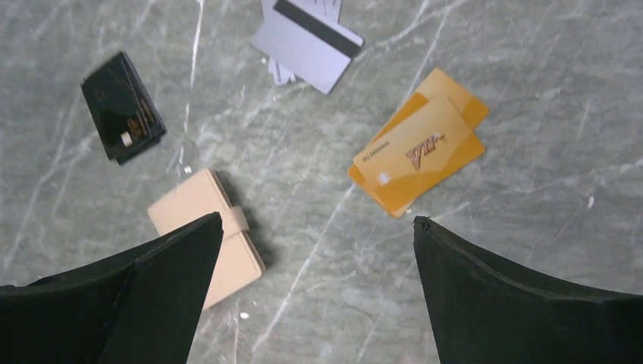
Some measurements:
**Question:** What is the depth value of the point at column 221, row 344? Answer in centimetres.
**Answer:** Roughly 30.0 cm from the viewpoint.

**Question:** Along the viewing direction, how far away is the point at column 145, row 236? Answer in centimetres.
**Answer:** About 31.6 cm from the camera.

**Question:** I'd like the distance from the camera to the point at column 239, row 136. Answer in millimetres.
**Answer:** Roughly 295 mm from the viewpoint.

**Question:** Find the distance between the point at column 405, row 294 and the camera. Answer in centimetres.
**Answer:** About 26.5 cm from the camera.

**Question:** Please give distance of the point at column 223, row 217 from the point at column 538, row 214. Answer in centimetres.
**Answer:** Around 24.7 cm, point to point.

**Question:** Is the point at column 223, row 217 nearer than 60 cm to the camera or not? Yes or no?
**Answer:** yes

